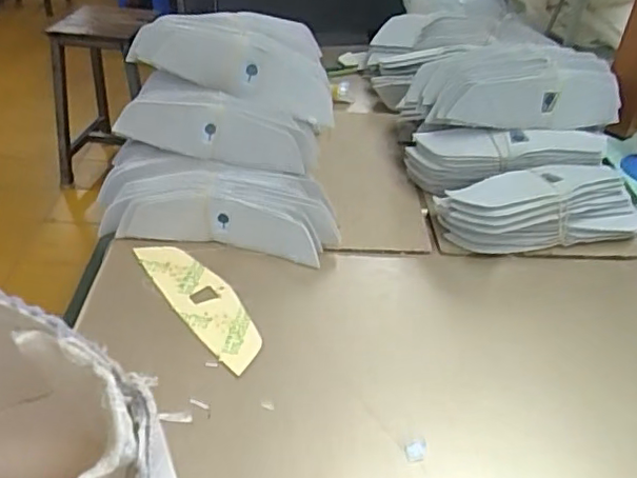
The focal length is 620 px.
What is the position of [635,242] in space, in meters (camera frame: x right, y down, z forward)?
(0.308, 0.004, 0.629)

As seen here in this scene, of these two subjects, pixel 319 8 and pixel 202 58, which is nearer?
pixel 202 58

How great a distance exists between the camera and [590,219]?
621 millimetres

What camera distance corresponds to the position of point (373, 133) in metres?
0.807

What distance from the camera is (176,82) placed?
63.0 centimetres

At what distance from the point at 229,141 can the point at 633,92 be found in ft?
1.584

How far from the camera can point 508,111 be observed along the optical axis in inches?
25.45

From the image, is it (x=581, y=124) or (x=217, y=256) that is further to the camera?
(x=581, y=124)

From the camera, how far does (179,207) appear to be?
589 millimetres

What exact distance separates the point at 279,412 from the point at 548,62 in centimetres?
45.3

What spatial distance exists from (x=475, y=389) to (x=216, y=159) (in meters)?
0.329

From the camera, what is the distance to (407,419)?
45.6 centimetres

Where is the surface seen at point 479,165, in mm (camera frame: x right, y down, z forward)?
(164, -75, 649)

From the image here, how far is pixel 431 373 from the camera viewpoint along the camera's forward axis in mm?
490

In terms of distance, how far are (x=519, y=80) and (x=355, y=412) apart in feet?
1.244

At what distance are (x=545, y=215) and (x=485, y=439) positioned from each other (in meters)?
0.241

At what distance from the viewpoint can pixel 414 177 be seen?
2.308 feet

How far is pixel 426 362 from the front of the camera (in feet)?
1.633

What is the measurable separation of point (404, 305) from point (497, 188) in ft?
0.523

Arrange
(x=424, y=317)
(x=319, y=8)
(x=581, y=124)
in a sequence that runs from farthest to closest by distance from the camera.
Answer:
(x=319, y=8) > (x=581, y=124) > (x=424, y=317)

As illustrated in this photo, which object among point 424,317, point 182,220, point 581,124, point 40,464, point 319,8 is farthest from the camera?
point 319,8

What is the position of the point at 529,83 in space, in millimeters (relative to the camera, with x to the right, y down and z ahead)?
(209, -155, 637)

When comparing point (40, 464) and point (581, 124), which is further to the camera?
point (581, 124)
